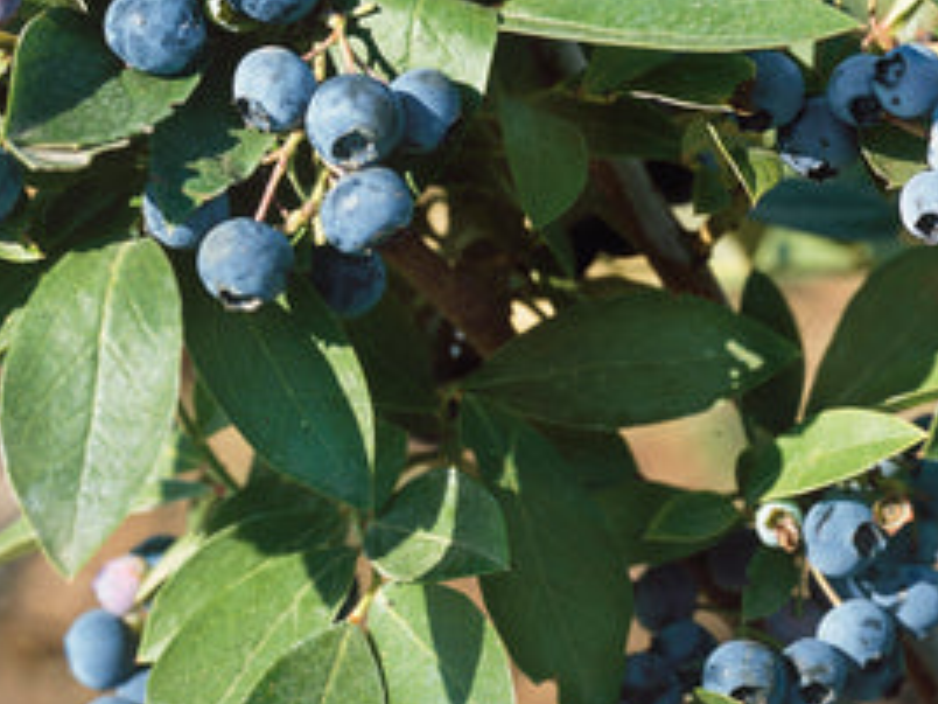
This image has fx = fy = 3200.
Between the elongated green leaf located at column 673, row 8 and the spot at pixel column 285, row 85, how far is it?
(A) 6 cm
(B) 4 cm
(A)
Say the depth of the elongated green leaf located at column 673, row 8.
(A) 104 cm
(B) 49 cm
(B)
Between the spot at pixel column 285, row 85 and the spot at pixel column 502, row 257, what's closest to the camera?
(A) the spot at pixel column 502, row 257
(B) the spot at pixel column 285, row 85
(B)
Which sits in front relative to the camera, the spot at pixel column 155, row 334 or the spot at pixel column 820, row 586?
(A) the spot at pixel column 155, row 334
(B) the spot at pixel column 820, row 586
(A)
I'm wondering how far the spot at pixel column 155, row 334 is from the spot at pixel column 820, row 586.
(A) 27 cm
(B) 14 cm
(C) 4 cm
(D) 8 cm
(B)
